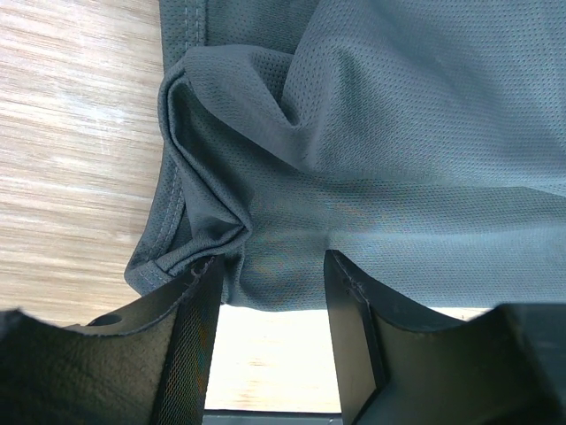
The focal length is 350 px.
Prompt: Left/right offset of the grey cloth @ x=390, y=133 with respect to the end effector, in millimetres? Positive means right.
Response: 39

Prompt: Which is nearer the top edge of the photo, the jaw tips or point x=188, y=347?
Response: the jaw tips

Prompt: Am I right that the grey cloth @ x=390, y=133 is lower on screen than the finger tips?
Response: no

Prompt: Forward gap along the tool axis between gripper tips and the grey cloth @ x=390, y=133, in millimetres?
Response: 13

